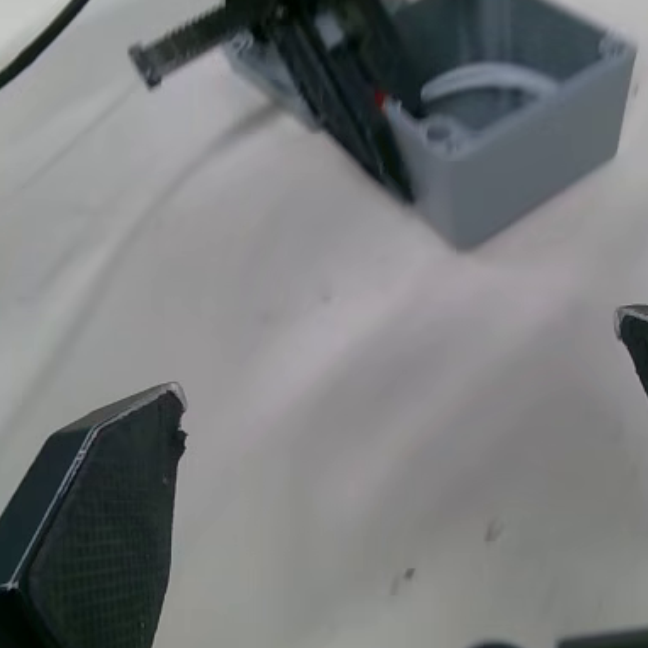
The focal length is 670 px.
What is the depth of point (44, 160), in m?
0.29
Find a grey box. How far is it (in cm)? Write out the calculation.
Pixel: (526, 87)
Edges: (401, 152), (594, 25)
Apparent size = √((594 − 401)² + (152 − 25)²) = 231 px
Actual size ≈ 7.2 cm
Depth = focal length × actual size / apparent size = 670 × 7.2 / 231 = 20.9 cm
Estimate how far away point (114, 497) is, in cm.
7.9
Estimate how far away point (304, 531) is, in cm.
18.3
